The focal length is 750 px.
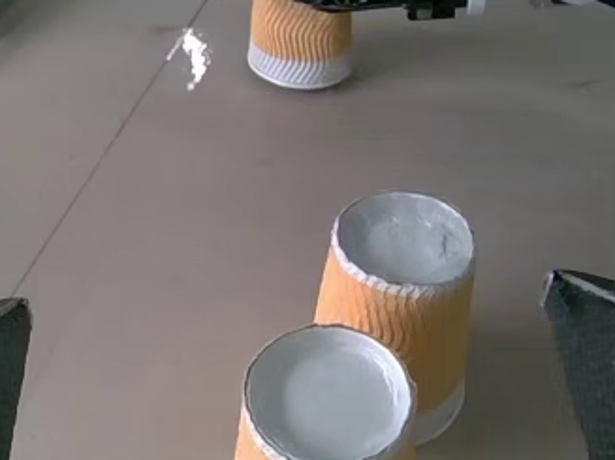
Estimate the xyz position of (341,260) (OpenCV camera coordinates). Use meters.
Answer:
(0.011, 0.011, 0.268)

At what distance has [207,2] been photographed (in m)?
0.598

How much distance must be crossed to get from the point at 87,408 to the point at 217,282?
0.303ft

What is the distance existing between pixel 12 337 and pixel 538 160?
39.3 cm

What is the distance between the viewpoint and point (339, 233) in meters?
0.275

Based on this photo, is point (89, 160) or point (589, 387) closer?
point (589, 387)

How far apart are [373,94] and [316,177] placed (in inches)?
3.66

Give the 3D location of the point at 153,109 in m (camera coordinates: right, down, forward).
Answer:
(-0.103, -0.080, 0.491)

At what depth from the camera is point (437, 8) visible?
0.431m

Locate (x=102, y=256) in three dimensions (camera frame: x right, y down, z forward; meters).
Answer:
(-0.110, 0.014, 0.388)

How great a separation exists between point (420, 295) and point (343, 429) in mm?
63

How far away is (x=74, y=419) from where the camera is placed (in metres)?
0.314

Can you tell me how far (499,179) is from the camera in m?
0.431

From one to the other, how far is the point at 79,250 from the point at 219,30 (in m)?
0.242

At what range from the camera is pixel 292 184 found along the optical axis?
0.431m

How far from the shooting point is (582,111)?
0.476 m

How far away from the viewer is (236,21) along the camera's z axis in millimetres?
574

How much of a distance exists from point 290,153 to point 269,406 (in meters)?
0.254

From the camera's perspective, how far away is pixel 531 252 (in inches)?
15.25
